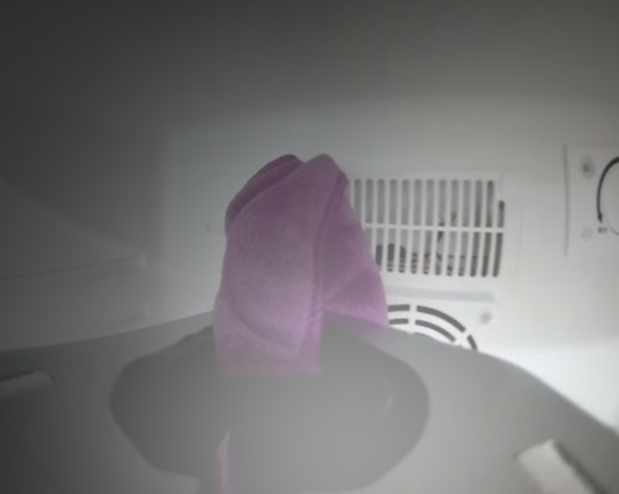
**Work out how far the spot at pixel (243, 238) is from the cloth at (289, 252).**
1.9 centimetres

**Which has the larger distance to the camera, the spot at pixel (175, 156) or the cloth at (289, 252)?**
the spot at pixel (175, 156)

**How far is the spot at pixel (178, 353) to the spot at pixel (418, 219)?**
10.9 centimetres

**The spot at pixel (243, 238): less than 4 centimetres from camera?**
no

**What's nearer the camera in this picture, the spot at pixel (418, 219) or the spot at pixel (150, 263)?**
the spot at pixel (418, 219)

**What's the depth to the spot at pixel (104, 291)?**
12.8 centimetres

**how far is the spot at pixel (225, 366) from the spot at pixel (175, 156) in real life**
13.2 centimetres

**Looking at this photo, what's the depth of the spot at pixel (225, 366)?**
8.1 centimetres

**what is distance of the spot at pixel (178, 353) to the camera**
6.8 centimetres

